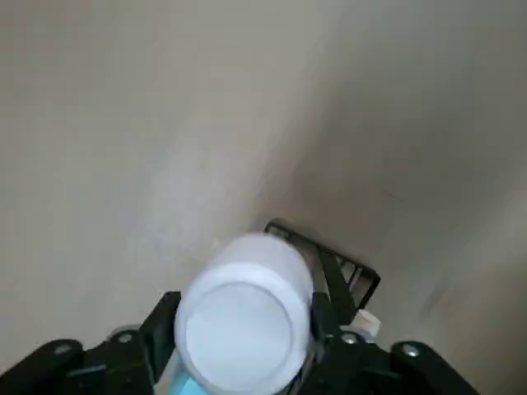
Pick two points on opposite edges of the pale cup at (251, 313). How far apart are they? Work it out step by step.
Actual size ≈ 5.6 cm
Edge pixels: (176, 313), (310, 313)
Size in the image = 310 - 176 = 134 px
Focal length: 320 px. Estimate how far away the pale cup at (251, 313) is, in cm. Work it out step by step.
Depth = focal length × actual size / size in the image = 320 × 5.6 / 134 = 13.4 cm
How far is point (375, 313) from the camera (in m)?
0.350
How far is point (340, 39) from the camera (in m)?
0.317
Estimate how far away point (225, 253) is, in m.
0.149
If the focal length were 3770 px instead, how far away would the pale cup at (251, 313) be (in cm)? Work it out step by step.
Depth = focal length × actual size / size in the image = 3770 × 5.6 / 134 = 157.6 cm
